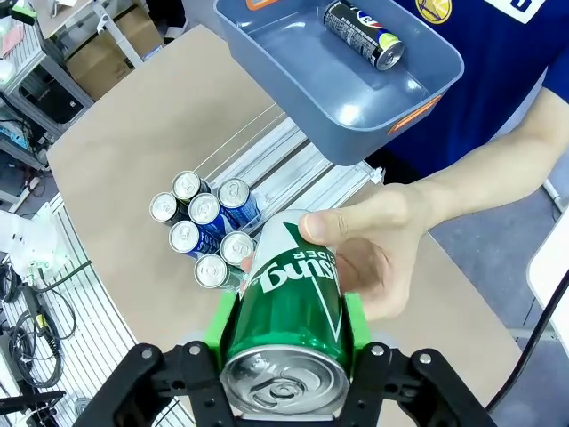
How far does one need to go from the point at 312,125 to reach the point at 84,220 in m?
0.629

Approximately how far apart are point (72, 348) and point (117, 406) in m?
0.918

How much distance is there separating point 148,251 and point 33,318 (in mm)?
515

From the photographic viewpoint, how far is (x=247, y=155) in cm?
66.1

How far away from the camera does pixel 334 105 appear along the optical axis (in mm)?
378

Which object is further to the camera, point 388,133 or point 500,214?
point 500,214

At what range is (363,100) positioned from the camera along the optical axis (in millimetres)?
378

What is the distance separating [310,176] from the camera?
2.089 feet

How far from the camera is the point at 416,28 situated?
32.2 cm

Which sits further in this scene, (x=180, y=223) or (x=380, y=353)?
(x=180, y=223)

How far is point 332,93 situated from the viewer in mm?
382

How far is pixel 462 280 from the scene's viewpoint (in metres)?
0.564

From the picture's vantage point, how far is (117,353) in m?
0.723

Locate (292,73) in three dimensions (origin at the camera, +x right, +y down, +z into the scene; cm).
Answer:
(1.2, -19.6, 39.1)

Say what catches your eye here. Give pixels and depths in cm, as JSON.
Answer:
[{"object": "dispenser", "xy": [289, 154], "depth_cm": 65.8}, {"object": "blue bin", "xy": [307, 67], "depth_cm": 39.4}, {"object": "green can", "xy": [298, 285], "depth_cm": 12.4}, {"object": "desk", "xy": [134, 133], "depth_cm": 71.6}]

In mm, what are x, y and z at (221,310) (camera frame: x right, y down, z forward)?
(-26, 36, 127)

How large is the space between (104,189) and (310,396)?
748mm

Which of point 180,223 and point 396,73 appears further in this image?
point 180,223
